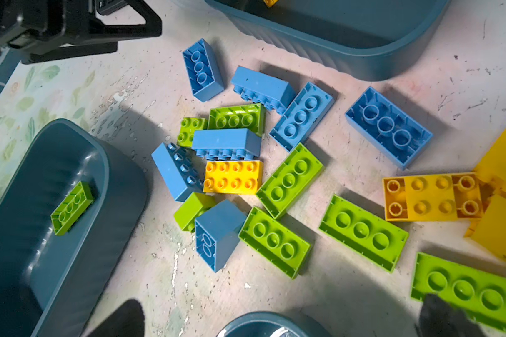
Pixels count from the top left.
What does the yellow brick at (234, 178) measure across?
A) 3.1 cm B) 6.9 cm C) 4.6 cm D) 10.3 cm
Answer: A
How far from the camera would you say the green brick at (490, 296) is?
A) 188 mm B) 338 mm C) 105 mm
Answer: A
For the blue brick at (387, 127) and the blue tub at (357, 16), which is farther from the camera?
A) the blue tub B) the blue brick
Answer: A
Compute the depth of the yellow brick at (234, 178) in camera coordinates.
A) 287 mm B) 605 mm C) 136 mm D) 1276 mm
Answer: A
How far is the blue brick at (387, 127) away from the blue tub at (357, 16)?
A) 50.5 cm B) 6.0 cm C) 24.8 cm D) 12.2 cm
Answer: D
